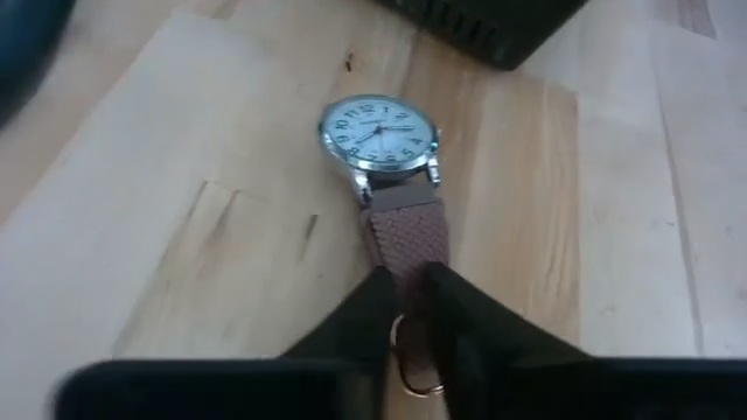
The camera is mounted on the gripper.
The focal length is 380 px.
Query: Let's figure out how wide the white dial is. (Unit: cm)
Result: 3.4 cm
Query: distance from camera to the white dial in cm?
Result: 11.4 cm
